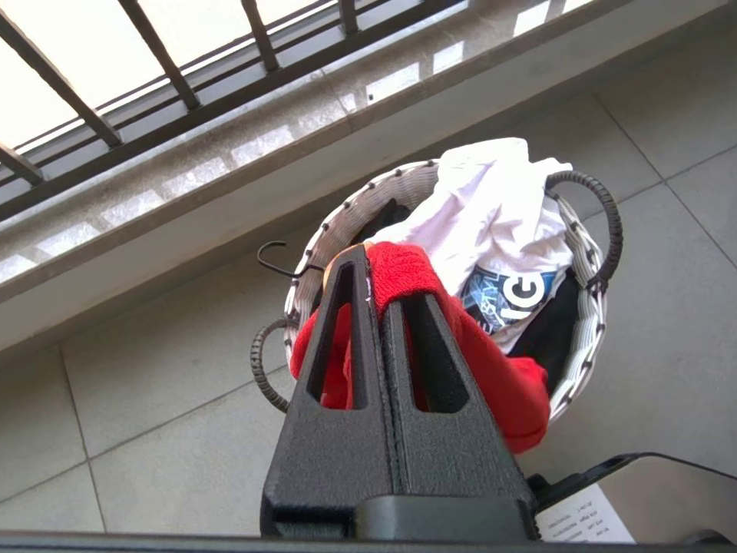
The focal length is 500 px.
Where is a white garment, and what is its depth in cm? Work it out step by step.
Pixel: (485, 227)
Endpoints: (438, 177), (562, 278)
Apparent size = √((562 − 438)² + (278 − 177)²) = 160 px
Physical size ≈ 18.6 cm
Distance = focal length × physical size ÷ apparent size = 500 × 18.6 ÷ 160 = 58.1 cm
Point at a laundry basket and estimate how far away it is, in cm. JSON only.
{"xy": [404, 185], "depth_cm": 65.9}
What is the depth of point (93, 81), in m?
0.710
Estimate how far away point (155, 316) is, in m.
1.010
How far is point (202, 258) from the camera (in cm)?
95.7
